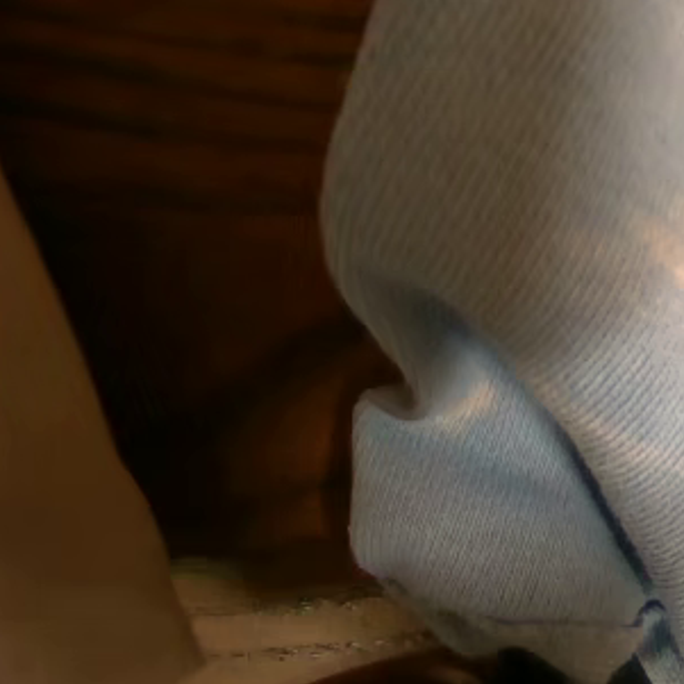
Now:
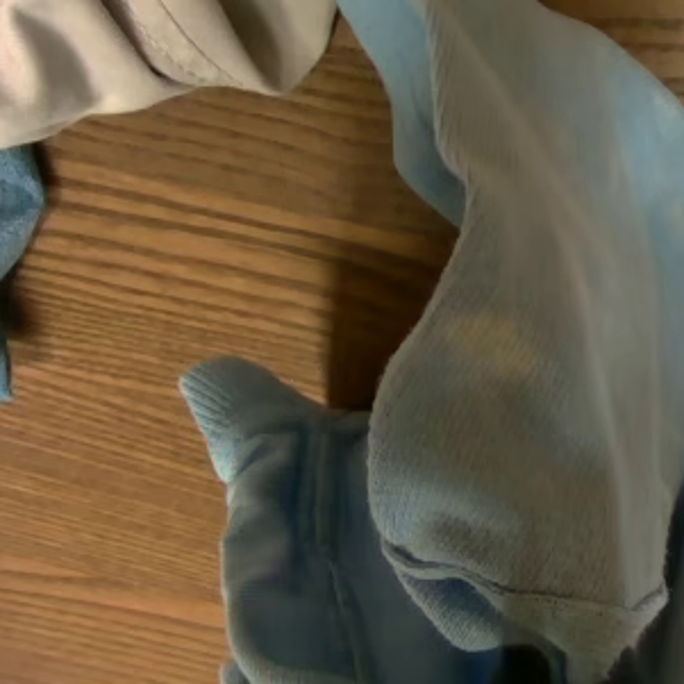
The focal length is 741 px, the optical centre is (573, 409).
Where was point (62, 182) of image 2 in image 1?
out of view
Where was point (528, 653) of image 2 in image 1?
on the gripper
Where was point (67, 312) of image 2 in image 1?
out of view
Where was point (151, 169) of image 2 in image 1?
out of view
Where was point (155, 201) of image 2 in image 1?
out of view
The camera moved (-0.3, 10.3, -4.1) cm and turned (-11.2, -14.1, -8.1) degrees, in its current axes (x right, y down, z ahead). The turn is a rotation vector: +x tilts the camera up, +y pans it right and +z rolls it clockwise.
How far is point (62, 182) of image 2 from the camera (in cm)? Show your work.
Same point in image 1: out of view, so can't triangulate
Depth ≈ 18.7 cm
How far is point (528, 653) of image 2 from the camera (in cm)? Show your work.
Same point in image 1: it moves with the camera, so can't triangulate
Depth ≈ 8.5 cm
